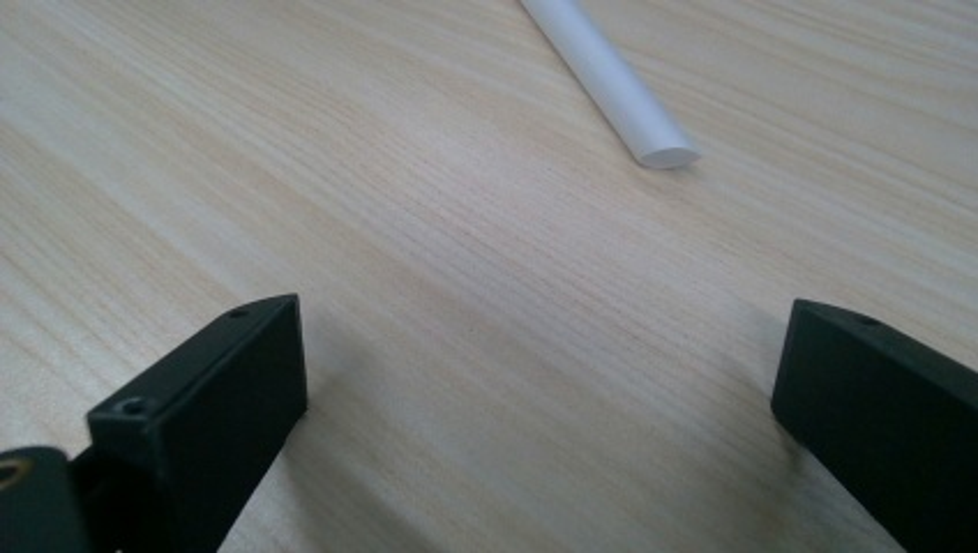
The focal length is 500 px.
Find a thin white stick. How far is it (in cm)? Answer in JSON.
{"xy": [605, 74], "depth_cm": 13.1}
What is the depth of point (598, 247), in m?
0.116
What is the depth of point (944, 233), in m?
0.119
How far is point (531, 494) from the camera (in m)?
0.092
